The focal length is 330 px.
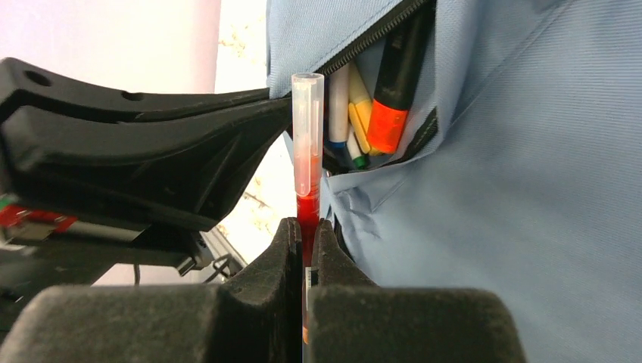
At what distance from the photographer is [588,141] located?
0.139m

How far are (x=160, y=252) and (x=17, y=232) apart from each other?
5.6cm

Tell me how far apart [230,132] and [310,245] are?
80mm

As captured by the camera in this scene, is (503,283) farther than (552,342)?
Yes

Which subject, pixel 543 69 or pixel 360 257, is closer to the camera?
pixel 543 69

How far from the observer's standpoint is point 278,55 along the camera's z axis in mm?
166

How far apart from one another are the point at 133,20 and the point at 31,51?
0.499 ft

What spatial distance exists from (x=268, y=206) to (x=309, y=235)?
1.253 ft

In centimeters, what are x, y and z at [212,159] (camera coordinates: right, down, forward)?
(-5.4, -1.2, 16.1)

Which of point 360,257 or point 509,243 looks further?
point 360,257

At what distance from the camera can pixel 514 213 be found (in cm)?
17.6

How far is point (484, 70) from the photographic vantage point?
167 millimetres

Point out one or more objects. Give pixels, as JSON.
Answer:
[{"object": "clear cap", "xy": [307, 144]}]

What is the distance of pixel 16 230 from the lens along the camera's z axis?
0.311 ft

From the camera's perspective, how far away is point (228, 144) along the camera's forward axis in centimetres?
16.2

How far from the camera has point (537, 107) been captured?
0.505 ft

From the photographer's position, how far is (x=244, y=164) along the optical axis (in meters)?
0.181

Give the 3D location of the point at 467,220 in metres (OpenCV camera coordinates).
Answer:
(0.090, 0.023, 0.204)
